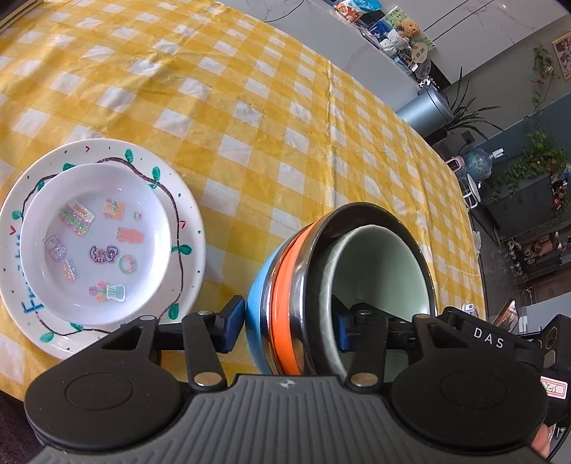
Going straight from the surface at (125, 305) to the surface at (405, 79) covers 1.79 meters.
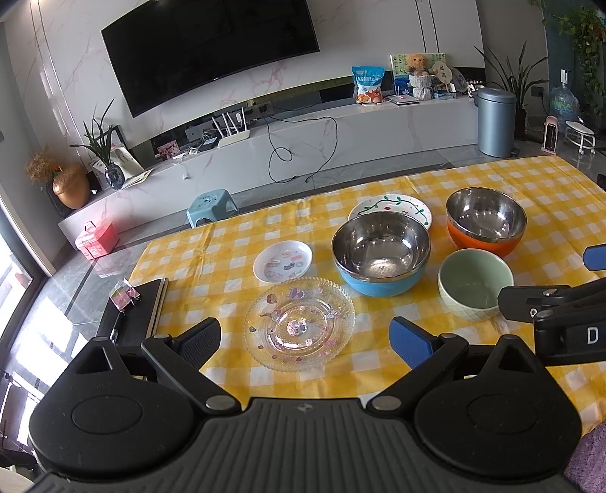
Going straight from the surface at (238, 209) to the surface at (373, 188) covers 1.07 meters.
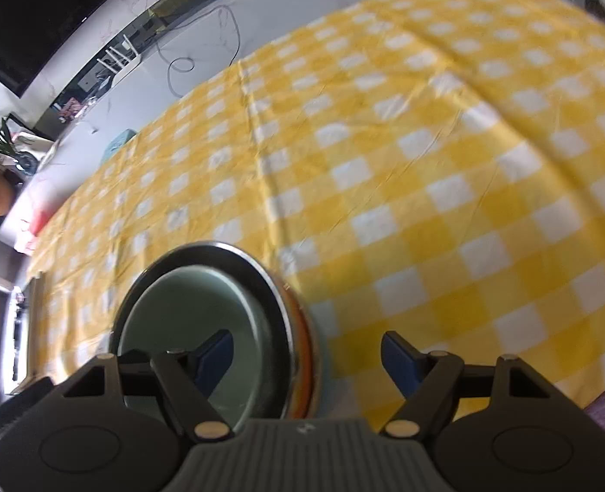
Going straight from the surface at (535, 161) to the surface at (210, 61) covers 1.51 meters.
